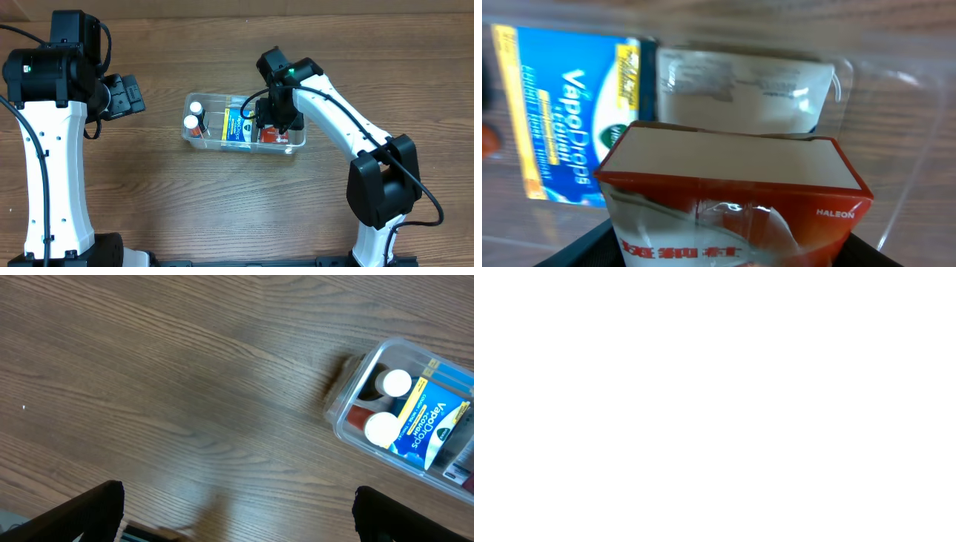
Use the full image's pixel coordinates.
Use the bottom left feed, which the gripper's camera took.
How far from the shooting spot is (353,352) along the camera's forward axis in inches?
14.36

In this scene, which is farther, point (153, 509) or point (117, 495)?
point (153, 509)

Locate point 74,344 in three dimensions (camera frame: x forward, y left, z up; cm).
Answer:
(38.5, 26.4, 10.4)

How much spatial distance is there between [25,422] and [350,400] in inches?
20.25

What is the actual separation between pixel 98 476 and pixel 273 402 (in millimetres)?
327

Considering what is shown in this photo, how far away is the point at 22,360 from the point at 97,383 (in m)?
0.130

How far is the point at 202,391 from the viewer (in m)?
0.386

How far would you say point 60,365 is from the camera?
1.282 ft

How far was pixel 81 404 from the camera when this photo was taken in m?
0.399

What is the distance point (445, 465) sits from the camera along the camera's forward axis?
32.4 centimetres

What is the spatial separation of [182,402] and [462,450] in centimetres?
39.8

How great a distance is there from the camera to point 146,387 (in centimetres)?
38.9

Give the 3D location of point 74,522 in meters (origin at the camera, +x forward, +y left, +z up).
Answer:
(0.068, 0.047, -0.032)

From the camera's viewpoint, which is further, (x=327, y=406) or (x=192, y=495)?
(x=192, y=495)

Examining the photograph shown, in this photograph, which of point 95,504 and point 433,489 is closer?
point 95,504

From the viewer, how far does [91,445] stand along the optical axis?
16.11 inches

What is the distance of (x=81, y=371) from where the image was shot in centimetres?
39.1
